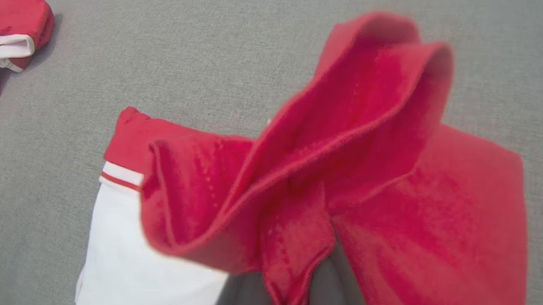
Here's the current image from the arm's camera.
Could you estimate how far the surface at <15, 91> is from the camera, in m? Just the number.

0.359

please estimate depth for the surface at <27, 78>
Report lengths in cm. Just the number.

36.1

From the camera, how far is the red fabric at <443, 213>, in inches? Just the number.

5.2

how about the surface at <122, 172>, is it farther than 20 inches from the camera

Nope

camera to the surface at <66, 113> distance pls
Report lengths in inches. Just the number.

11.7

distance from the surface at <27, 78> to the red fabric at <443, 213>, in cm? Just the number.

45.3

